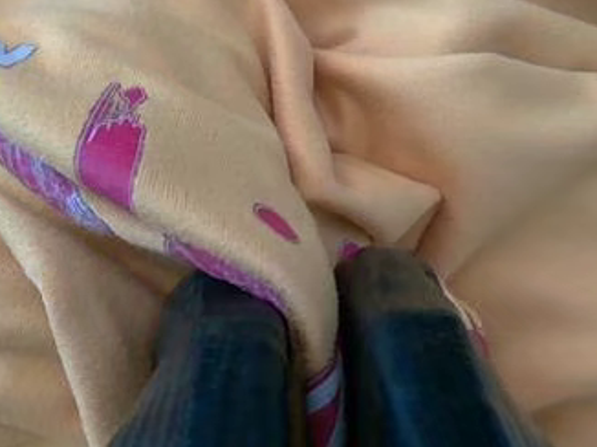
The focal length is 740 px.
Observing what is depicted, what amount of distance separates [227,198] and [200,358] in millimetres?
17

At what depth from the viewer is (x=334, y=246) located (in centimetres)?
9.0

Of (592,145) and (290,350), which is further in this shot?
(592,145)

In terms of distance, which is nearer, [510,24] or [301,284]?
[301,284]

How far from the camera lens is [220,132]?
0.082 m

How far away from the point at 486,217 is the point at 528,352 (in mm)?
19

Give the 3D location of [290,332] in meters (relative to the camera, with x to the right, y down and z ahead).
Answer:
(-0.001, 0.011, 0.071)

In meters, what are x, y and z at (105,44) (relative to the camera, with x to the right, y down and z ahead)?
(-0.023, -0.021, 0.087)

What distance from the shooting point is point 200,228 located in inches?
2.83

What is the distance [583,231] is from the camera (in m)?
0.102

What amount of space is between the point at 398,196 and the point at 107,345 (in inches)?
1.59

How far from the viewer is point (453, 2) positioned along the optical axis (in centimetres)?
10.3

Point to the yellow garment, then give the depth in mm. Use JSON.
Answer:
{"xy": [541, 132], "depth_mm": 97}

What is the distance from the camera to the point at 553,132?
97 millimetres

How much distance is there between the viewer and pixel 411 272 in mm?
76

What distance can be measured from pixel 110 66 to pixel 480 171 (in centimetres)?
4.9

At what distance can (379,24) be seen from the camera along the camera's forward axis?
108 mm
